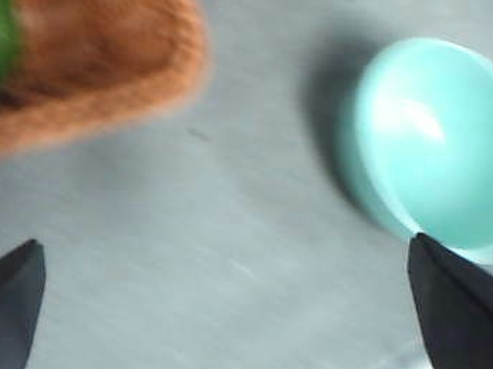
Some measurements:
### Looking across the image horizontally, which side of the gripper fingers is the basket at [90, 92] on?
left

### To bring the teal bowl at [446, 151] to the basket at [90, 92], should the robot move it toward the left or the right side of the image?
left

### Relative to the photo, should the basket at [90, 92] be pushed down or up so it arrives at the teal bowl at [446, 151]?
down

